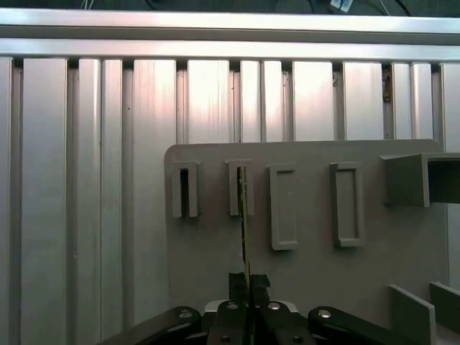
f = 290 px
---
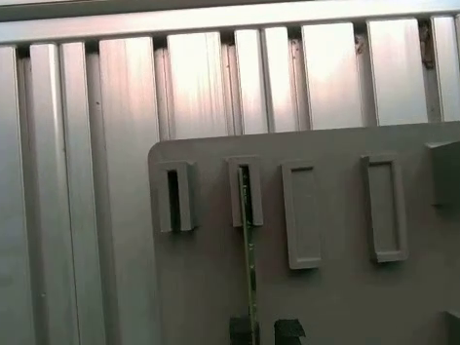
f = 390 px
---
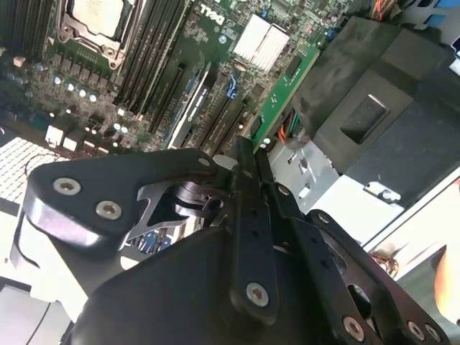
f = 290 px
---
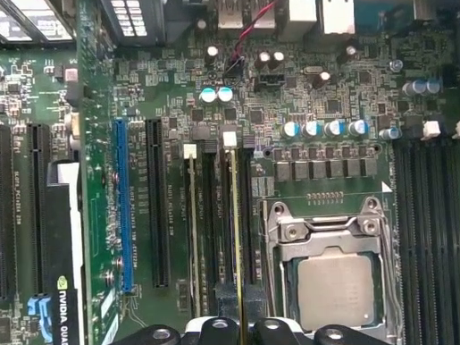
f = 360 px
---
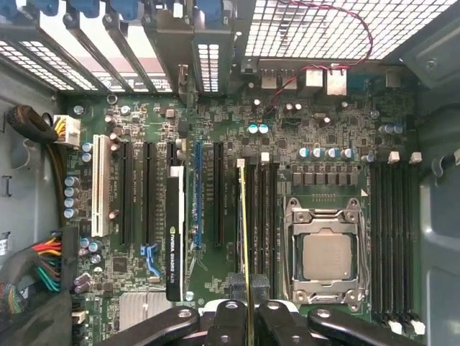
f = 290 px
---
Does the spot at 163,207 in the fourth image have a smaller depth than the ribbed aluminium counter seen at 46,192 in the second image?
yes
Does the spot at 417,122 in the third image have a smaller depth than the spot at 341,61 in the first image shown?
yes
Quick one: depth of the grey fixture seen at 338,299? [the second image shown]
212 millimeters
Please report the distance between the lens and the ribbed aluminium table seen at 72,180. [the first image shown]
208 millimeters
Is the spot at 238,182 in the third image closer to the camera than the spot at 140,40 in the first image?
yes
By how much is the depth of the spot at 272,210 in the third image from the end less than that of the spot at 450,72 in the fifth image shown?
78 millimeters
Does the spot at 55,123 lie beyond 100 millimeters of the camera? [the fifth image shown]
yes
